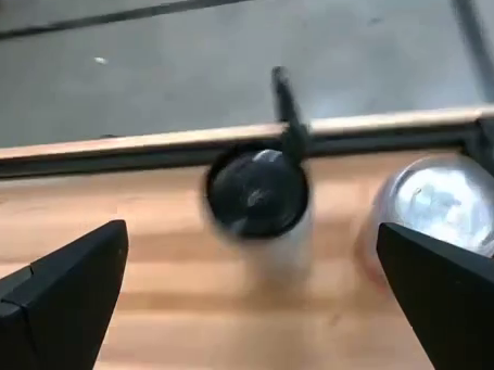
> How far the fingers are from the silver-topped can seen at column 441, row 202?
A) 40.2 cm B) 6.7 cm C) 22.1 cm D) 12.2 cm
D
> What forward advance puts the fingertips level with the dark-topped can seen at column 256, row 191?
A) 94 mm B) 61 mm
B
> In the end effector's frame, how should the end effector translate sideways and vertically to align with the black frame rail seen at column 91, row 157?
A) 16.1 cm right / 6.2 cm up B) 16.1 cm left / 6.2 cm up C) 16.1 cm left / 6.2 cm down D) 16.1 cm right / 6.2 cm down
C
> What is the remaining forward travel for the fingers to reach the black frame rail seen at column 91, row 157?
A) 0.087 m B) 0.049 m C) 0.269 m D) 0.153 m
C
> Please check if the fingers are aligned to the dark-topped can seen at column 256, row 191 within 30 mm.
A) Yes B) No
A
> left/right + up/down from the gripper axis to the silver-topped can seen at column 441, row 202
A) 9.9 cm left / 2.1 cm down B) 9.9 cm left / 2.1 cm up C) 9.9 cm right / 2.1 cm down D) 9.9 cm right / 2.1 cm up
C
